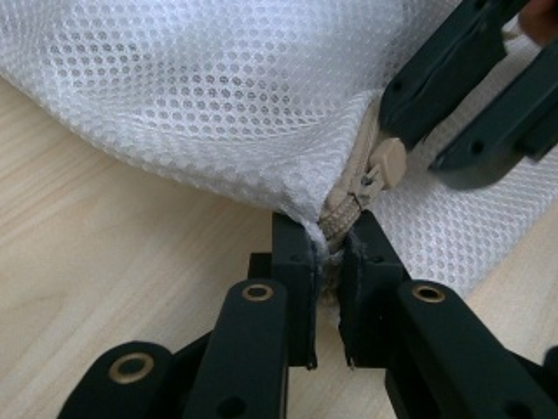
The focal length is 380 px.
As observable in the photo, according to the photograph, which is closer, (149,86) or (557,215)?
(149,86)

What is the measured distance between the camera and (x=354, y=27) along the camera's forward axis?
0.124m

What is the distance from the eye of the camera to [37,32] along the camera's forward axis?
0.114 m

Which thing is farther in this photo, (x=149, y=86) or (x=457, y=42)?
(x=149, y=86)

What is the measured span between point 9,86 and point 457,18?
0.581ft

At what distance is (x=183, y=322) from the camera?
124 millimetres

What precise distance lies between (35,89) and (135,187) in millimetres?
45

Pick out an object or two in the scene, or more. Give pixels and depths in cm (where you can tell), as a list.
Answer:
- beige zipper (344,205): 8.9 cm
- white mesh zip bag (204,96)

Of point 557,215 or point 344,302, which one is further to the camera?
point 557,215

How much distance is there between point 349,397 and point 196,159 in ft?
0.279

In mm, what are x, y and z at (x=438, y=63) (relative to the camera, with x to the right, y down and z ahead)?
(36, -33, 85)

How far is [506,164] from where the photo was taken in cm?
9.5

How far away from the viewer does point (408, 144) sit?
3.91 inches

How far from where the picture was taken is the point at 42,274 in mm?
128

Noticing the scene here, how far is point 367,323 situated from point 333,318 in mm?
32

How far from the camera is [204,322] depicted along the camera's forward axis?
12.4 centimetres

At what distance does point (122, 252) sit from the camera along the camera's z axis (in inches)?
5.26

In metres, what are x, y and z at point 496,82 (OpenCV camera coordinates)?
(0.092, -0.054, 0.158)
